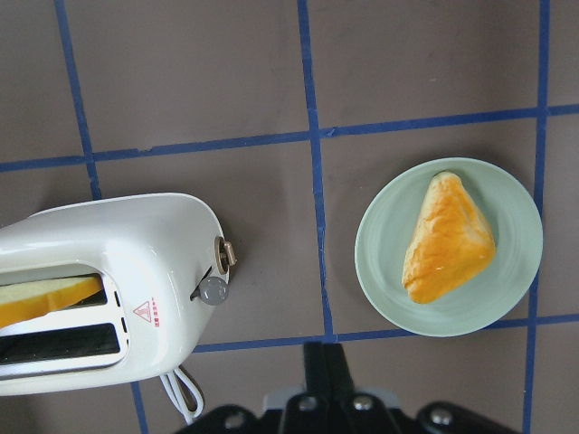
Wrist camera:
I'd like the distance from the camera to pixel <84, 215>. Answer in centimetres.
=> The depth is 38.8 cm.
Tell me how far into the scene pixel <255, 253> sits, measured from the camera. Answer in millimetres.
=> Approximately 478 mm.
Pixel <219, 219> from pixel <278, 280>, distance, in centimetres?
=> About 9.8 cm apart.
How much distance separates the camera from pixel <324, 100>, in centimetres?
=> I'd say 43.7 cm.
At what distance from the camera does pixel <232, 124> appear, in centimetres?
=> 44.4 cm from the camera.
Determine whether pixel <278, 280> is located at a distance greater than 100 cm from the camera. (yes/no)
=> No.
